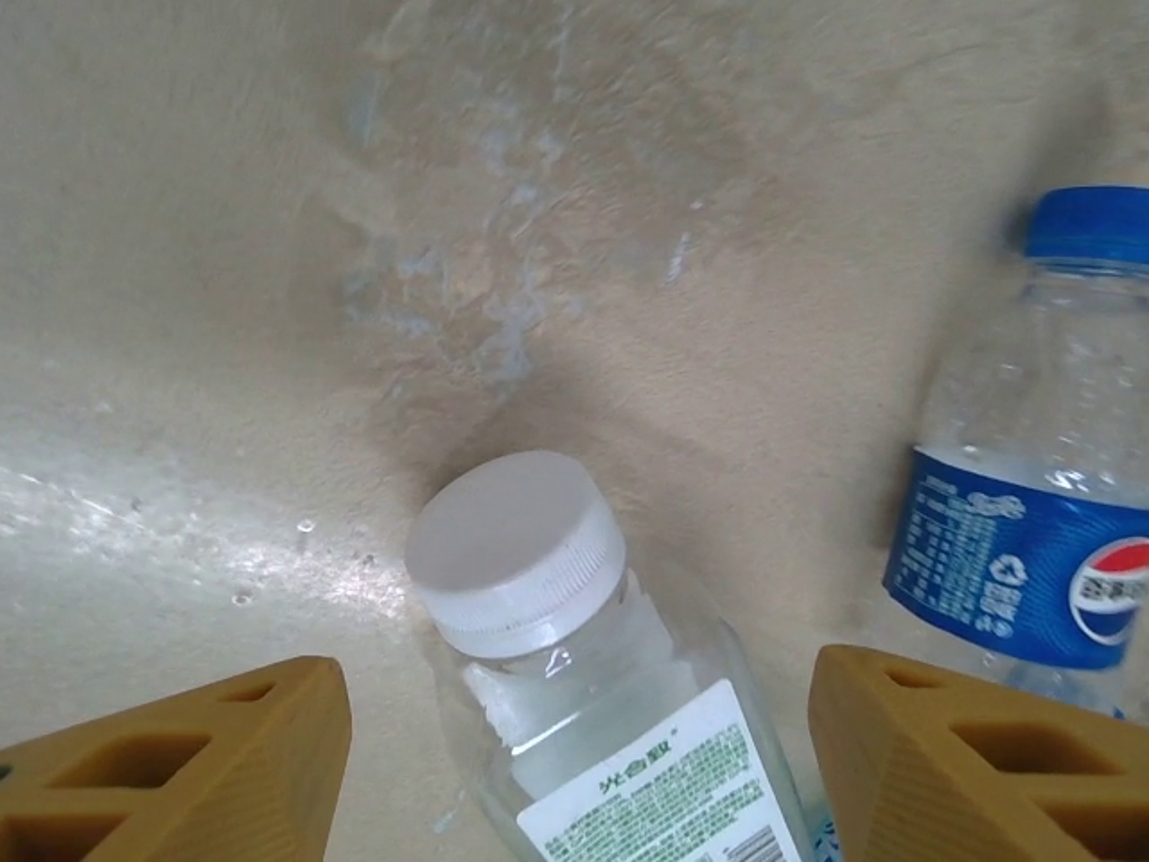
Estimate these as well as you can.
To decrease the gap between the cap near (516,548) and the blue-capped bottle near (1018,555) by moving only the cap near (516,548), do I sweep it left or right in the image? Right
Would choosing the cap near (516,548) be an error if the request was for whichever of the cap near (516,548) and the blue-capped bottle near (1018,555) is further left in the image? No
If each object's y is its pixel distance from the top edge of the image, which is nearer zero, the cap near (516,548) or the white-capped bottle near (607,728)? The cap
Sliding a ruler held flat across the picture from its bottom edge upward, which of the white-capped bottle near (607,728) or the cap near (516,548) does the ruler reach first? The white-capped bottle
